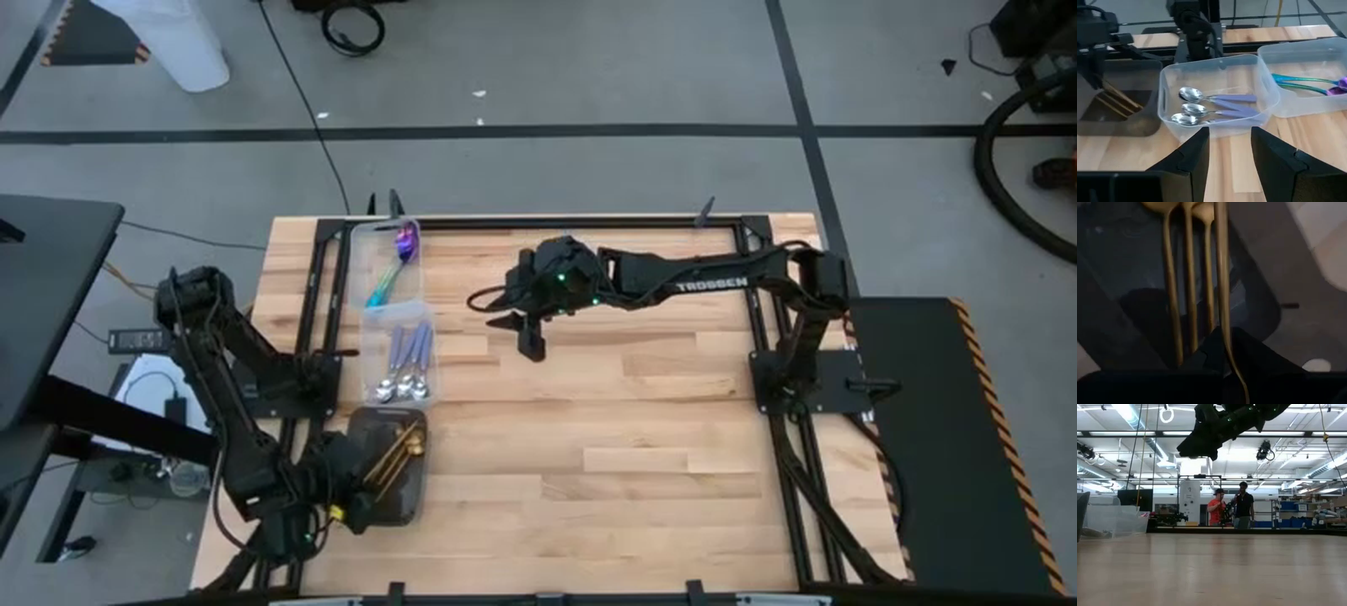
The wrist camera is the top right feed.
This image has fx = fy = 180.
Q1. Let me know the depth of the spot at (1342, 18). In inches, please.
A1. 87.1 inches

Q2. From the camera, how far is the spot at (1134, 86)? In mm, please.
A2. 435 millimeters

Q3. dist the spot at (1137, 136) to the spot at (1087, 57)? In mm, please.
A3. 164 millimeters

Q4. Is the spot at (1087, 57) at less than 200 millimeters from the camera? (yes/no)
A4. No

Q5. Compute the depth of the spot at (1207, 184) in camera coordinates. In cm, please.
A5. 28.4 centimeters

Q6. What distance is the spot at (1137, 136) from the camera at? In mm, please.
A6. 348 millimeters

